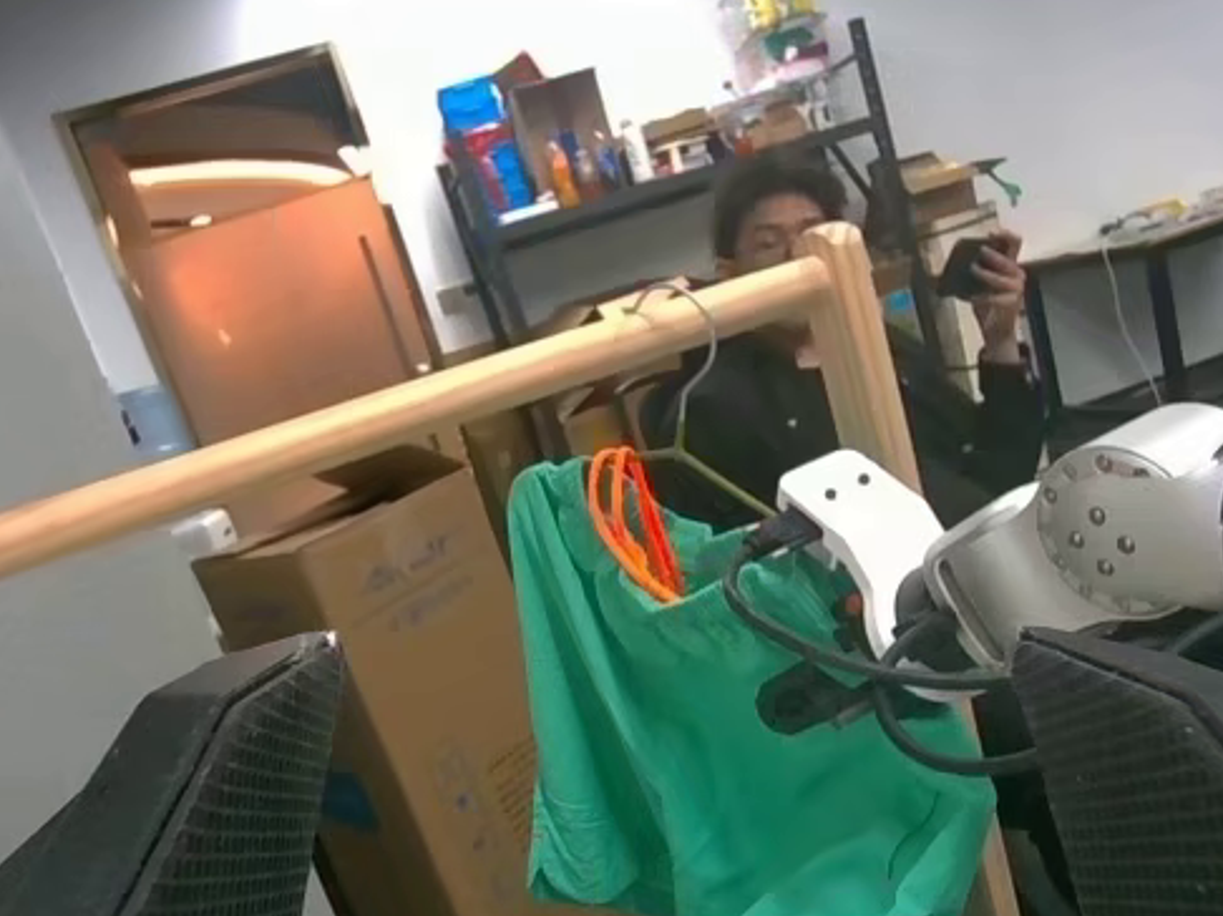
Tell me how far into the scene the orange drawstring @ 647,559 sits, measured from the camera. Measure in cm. About 49.2cm from the camera.
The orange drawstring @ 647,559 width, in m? I'd estimate 0.032m.
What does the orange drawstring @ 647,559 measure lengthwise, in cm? Roughly 8.2cm.
